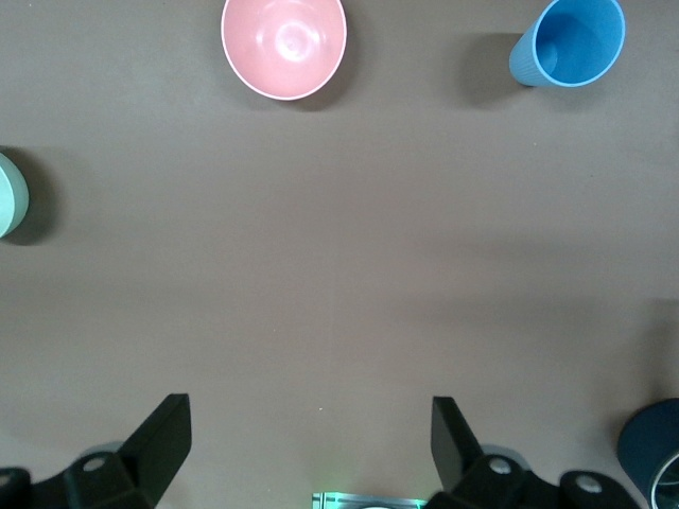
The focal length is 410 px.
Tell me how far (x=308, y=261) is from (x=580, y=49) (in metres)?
0.397

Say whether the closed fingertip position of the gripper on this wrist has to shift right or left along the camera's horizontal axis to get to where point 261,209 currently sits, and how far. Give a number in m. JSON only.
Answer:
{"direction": "left", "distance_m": 0.096}

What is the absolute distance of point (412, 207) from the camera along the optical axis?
0.534m

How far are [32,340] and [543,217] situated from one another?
2.491ft

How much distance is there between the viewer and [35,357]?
0.627m

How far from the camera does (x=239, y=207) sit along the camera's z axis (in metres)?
0.546

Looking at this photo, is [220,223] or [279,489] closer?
[220,223]

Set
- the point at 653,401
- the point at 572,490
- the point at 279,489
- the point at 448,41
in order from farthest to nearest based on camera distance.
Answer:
the point at 279,489 > the point at 653,401 > the point at 448,41 > the point at 572,490

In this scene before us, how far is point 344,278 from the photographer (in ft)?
1.850

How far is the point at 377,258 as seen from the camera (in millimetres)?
554

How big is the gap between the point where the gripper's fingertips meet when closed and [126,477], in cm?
7.4

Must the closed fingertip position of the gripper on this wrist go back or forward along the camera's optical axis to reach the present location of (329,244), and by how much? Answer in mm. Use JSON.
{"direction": "forward", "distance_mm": 389}

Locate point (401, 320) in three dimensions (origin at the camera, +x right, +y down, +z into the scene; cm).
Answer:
(8.3, 9.1, 57.7)

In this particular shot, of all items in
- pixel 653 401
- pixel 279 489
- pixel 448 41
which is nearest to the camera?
pixel 448 41

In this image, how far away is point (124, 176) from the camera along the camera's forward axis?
543 mm

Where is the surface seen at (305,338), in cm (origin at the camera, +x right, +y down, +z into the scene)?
(-5.4, 11.9, 59.3)

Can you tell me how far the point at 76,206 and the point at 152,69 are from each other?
214 millimetres

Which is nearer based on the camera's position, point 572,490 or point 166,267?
point 572,490

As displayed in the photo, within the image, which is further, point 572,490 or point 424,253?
point 424,253

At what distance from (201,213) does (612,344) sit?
0.596 m

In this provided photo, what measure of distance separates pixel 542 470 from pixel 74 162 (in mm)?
814

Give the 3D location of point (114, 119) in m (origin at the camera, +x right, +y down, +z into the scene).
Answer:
(-0.294, -0.176, 0.524)

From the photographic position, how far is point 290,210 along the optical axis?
0.543 metres

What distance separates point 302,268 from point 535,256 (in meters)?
0.311

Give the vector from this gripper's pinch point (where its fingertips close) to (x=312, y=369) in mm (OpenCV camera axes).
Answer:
(-33, 108, 442)

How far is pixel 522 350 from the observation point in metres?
0.579

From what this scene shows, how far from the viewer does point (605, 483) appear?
0.094 meters
